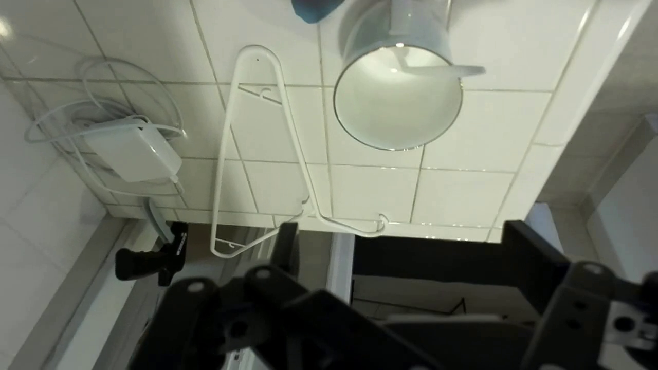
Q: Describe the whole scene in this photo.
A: A white tiled counter holds a white plastic hanger, a white cup-like container with a utensil in it, and a white adapter with a coiled cable. Black gripper parts fill the bottom of the view, and a black-handled tool sits near the left edge of the counter.
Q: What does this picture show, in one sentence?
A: It shows a black gripper in front of a white tiled counter with a hanger, a white container and a white adapter with its cable on it.
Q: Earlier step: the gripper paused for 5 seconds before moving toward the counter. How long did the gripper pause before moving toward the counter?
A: It paused for 5 seconds.
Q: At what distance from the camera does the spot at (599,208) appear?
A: 1.646 m
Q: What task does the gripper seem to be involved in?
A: It seems to be reaching toward items on a tiled counter, perhaps to pick one up.
